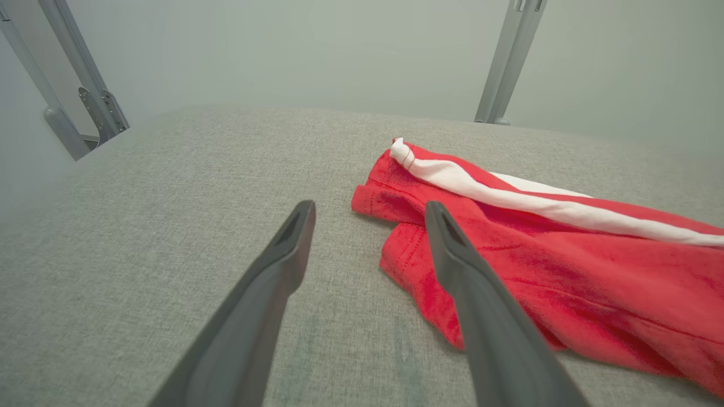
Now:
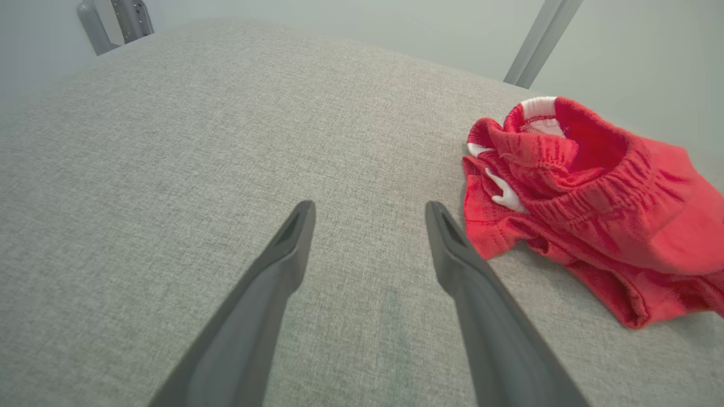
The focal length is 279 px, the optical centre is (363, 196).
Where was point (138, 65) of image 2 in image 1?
[73, 203]
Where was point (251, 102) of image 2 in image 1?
[189, 233]
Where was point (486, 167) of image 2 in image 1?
hidden
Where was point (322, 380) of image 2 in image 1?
out of view
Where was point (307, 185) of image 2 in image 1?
hidden
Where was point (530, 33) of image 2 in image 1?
[492, 70]
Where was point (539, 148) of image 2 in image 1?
moved
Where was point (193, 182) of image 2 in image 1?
[112, 370]
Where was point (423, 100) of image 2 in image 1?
hidden
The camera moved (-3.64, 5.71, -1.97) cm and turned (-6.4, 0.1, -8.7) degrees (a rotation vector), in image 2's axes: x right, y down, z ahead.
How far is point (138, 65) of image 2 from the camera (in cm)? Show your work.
Match in image 1: (73, 203)
Lens distortion: too large to triangulate
Estimated depth ~ 22.2 cm
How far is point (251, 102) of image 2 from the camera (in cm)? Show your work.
Match in image 1: (189, 233)
Lens distortion: small
With the camera's turn undone = (189, 233) rotated by (6.4, -0.1, 8.7) degrees = (188, 175)
Parallax in y = 175 - 102 = 73 px
Pixels from centre = 175 - 196 = -21 px
Depth = (focal length * move down - pixels from centre * move ahead) / parallax = (279 * 5.71 - (-21) * (-1.97)) / 73 = (1593.09 - 41.37) / 73 = 1551.72 / 73 = 21.3 cm
